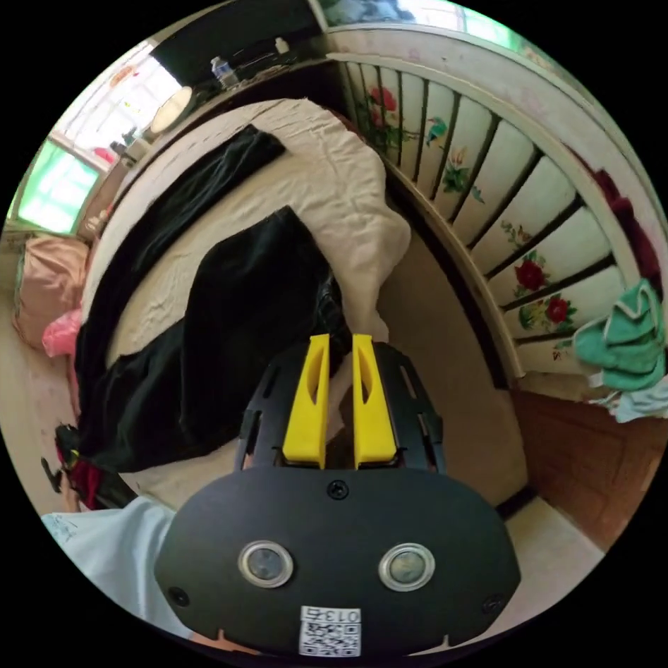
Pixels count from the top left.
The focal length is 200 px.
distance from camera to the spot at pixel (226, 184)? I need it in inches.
~10.4 in
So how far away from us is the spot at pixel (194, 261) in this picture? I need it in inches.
~10.6 in
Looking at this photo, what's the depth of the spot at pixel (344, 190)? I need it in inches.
~9.1 in
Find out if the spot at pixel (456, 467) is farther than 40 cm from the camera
Yes
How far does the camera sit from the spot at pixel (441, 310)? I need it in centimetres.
~94.5 cm
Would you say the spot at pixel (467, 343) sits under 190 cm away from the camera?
Yes
